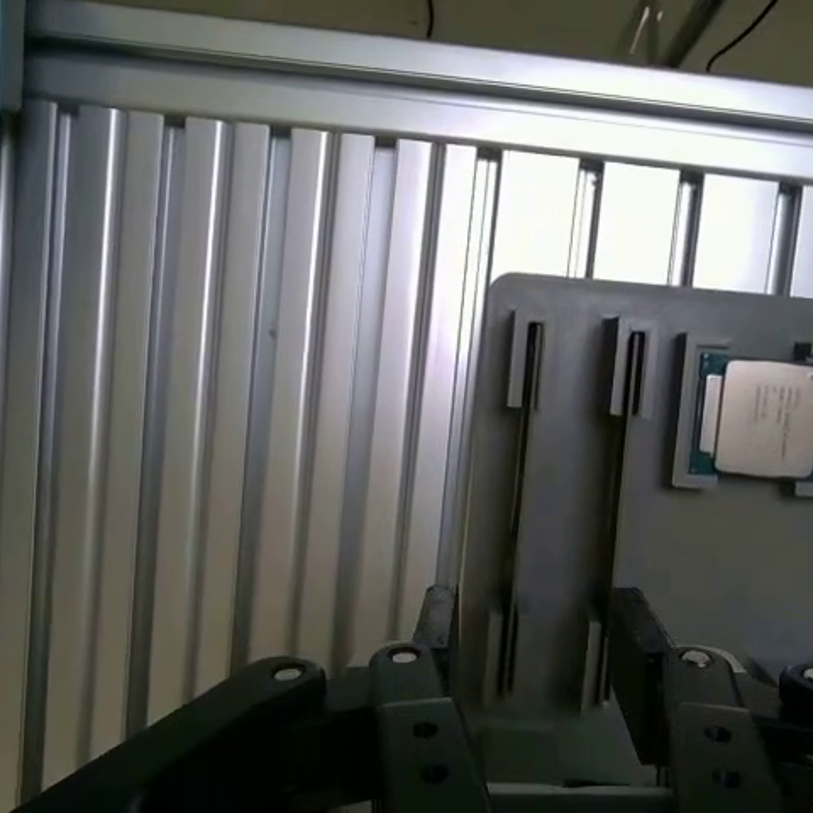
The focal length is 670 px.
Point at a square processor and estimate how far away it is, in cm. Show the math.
Position in the image: (764, 414)
Opposite edges: (760, 476), (768, 361)
Apparent size = sqrt((768 - 760)^2 + (476 - 361)^2) = 115 px
Real size: about 4.2 cm
Distance from the camera = focal length * real size / apparent size = 670 * 4.2 / 115 = 24.5 cm
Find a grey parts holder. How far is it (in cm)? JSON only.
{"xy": [754, 571], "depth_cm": 26.2}
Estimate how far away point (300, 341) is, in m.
0.259
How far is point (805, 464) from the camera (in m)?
0.246
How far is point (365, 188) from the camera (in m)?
0.256
